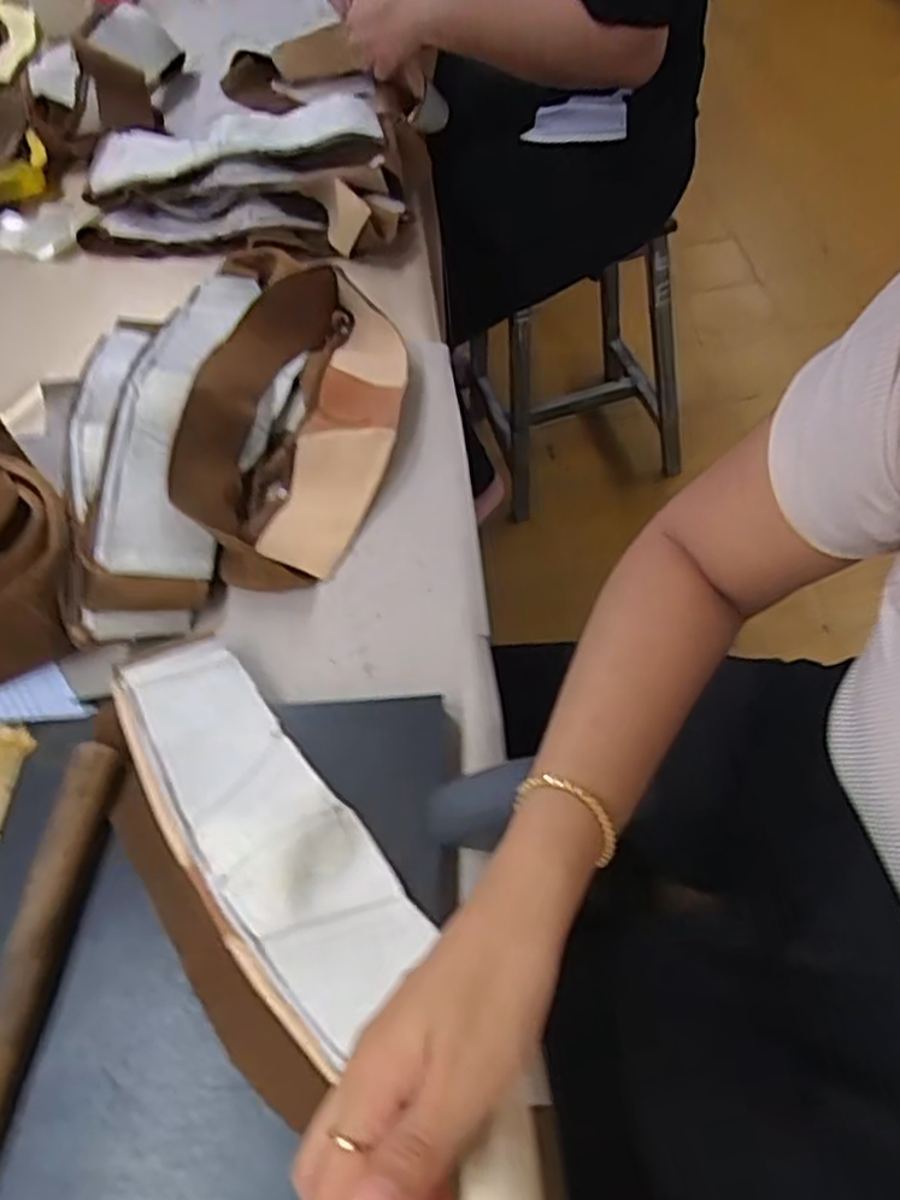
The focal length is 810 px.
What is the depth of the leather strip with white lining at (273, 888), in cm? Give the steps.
Endpoints: (123, 667), (368, 1021)
Actual size: about 23.7 cm
Apparent size = sqrt((368 - 123)^2 + (1021 - 667)^2) = 431 px
Distance = focal length * actual size / apparent size = 810 * 23.7 / 431 = 44.5 cm
